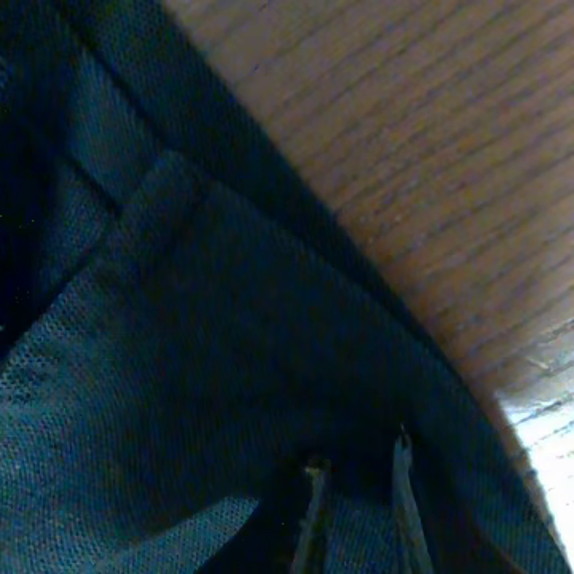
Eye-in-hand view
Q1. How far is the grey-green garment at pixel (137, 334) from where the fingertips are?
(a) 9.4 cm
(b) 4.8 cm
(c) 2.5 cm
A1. (b)

